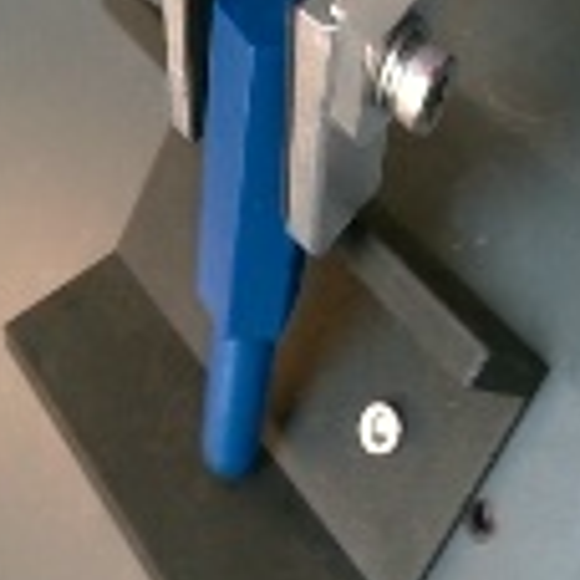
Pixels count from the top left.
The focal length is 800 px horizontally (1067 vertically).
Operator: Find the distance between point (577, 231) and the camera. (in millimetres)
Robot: Around 186 mm.
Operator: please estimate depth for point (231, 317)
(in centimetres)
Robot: Around 16.4 cm.
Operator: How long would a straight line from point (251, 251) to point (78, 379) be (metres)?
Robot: Around 0.088 m.
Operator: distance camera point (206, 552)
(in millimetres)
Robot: Around 195 mm.
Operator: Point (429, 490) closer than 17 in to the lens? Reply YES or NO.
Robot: YES.
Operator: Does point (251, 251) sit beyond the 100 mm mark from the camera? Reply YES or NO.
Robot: YES.
